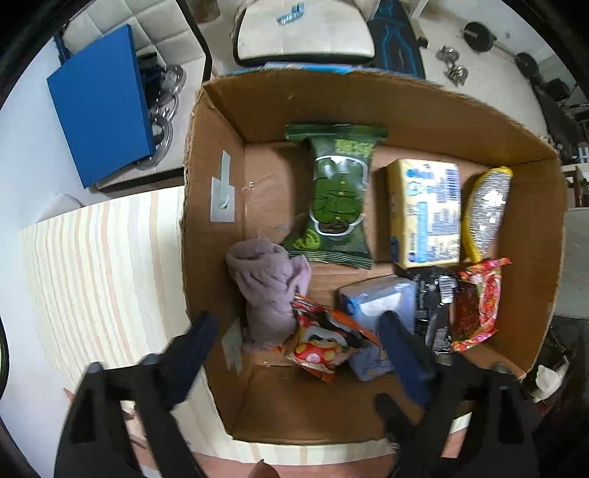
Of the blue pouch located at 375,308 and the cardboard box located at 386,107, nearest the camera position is the cardboard box.
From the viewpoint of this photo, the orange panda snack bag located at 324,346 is 172 mm away.
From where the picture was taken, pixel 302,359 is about 172 mm away.
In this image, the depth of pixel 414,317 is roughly 192 mm.
